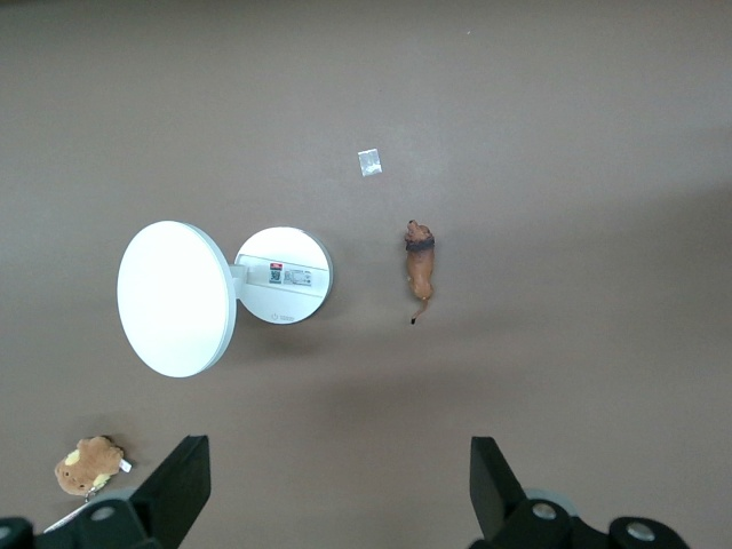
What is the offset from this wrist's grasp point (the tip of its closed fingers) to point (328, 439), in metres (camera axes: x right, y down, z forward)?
(-0.045, 0.154, 0.434)

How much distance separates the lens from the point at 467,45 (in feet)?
1.756

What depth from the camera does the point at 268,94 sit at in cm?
55.2

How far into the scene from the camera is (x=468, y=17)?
532 millimetres

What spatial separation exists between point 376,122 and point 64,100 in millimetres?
402

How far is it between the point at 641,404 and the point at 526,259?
0.804ft

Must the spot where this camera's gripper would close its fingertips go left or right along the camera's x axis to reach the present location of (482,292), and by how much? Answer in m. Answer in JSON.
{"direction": "right", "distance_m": 0.154}

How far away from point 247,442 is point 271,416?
0.165 ft

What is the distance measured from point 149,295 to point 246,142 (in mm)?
285

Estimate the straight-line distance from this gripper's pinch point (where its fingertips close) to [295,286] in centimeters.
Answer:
39.4

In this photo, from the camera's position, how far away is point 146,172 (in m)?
0.569

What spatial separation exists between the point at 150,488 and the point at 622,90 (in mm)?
623

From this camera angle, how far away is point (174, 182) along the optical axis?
1.866 feet

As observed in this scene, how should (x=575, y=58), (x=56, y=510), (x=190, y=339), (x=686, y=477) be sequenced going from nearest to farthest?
(x=190, y=339)
(x=575, y=58)
(x=686, y=477)
(x=56, y=510)

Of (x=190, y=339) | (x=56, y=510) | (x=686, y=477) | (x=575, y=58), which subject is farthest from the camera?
(x=56, y=510)

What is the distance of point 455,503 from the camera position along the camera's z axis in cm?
60.0

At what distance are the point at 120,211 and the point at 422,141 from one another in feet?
1.315

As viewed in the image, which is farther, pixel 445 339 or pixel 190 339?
pixel 445 339

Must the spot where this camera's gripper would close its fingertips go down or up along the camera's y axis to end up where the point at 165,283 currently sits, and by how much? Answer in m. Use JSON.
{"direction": "up", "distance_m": 0.059}

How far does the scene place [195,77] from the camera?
1.816 feet

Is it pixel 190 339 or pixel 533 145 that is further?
pixel 533 145

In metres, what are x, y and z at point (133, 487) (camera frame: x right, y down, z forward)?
(-0.333, 0.294, 0.619)

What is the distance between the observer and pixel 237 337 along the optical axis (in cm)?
58.9

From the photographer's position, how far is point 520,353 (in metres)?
0.574

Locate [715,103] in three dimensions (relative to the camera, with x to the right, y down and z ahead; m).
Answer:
(0.416, -0.212, 0.530)

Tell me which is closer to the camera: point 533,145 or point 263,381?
point 533,145

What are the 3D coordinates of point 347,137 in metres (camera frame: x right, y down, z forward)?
(-0.028, -0.177, 0.553)
